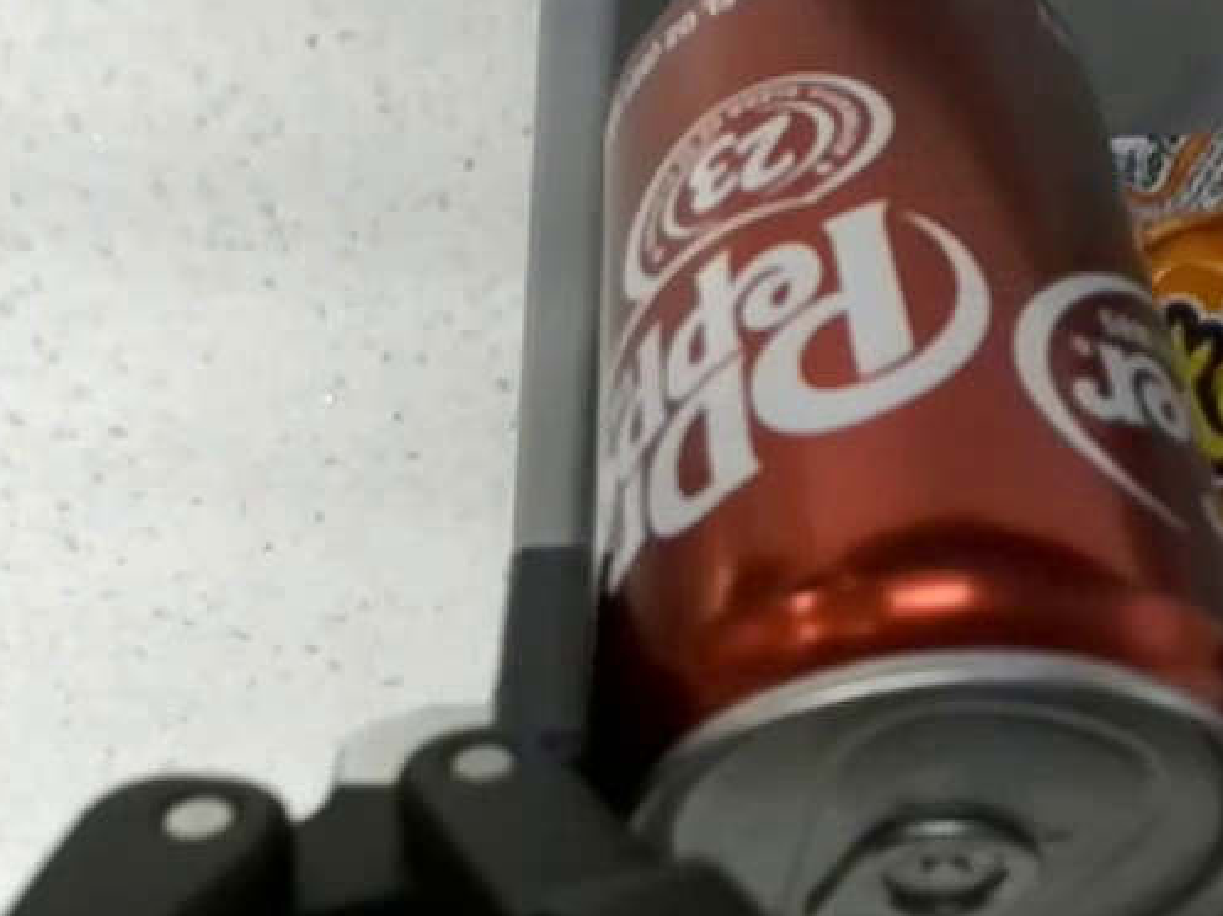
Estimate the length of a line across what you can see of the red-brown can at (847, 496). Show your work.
Real size ≈ 5.1 cm
Edges: (600, 546), (1188, 428)
Size in pixels = √((1188 − 600)² + (546 − 428)²) = 600 px
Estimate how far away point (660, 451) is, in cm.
15.6
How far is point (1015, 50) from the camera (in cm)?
18.4
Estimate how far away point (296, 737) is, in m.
0.38
